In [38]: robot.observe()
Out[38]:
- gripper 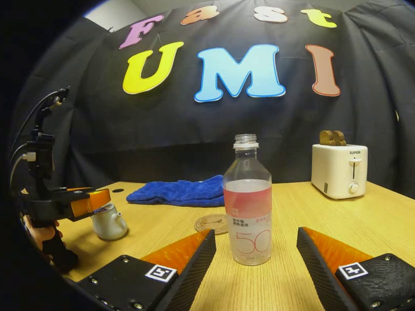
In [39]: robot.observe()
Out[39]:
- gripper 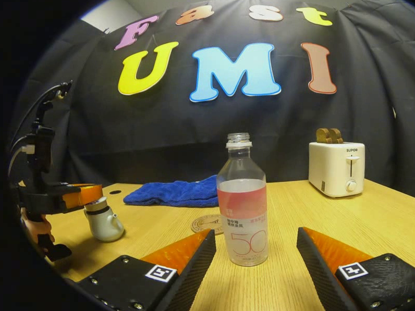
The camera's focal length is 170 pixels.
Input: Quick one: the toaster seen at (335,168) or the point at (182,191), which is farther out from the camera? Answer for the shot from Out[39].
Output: point at (182,191)
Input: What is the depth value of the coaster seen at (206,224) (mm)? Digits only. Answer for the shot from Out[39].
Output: 308
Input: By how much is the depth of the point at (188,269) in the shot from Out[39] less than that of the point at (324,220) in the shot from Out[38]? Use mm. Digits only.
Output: 162
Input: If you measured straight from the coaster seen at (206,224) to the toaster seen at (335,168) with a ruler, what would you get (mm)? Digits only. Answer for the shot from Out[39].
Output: 322
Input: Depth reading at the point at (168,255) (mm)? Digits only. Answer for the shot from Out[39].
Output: 95
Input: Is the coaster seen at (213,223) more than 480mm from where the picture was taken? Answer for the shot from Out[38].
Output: Nope.
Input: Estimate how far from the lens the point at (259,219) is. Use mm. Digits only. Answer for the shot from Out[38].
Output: 154
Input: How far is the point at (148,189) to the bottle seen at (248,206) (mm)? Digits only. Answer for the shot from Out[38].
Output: 452
